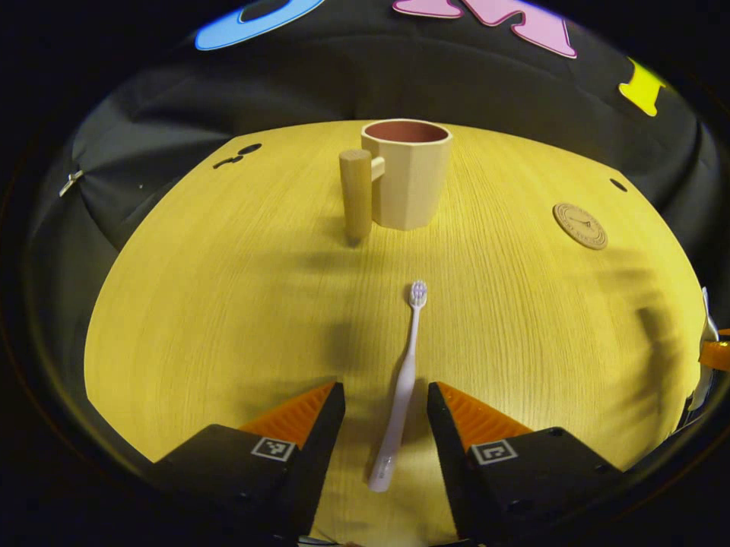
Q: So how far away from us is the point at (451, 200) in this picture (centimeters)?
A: Approximately 24.8 centimeters.
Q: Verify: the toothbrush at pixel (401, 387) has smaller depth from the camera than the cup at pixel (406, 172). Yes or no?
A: Yes.
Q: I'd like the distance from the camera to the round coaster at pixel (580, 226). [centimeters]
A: The camera is 21.6 centimeters from the round coaster at pixel (580, 226).
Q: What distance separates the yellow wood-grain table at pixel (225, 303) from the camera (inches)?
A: Somewhere near 7.4 inches.
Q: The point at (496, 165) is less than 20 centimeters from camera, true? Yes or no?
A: No.
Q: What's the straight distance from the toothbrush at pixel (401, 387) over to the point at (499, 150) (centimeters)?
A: About 44.0 centimeters apart.
